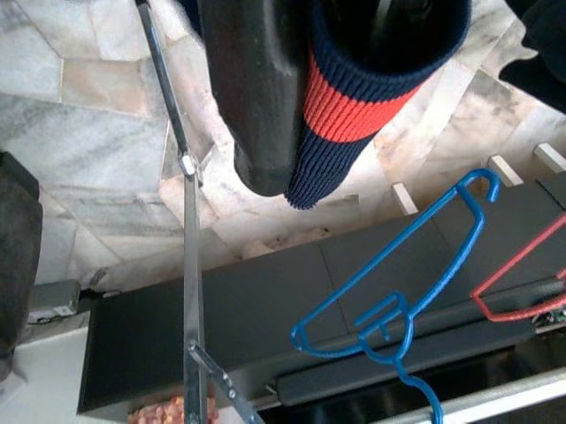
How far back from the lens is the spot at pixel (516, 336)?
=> Depth: 95.2 centimetres.
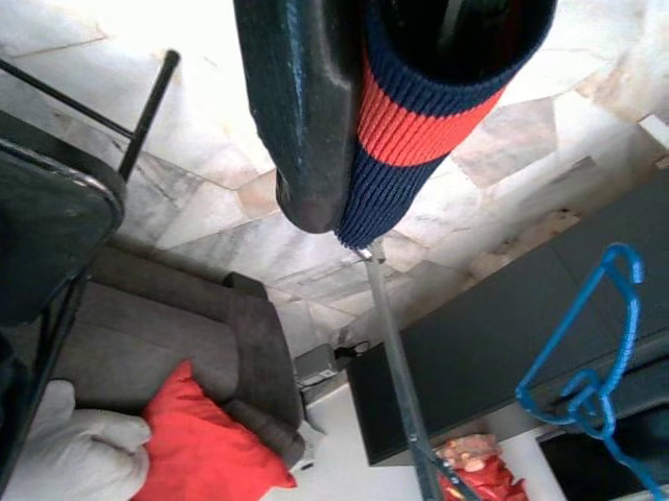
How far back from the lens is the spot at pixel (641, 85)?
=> Depth: 97.0 centimetres.
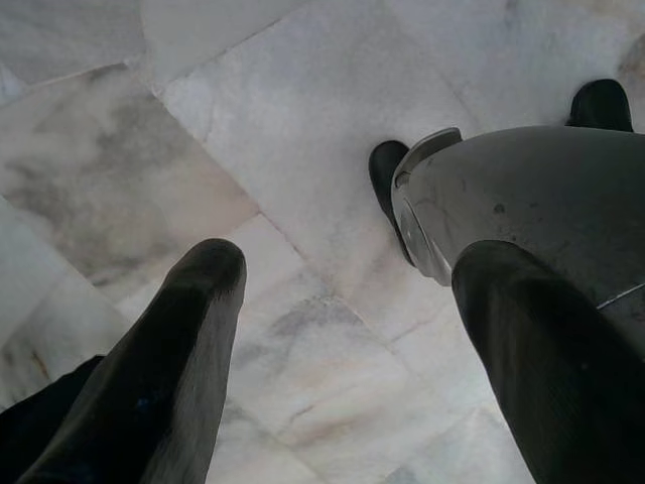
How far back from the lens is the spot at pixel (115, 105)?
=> Depth: 55.8 centimetres.
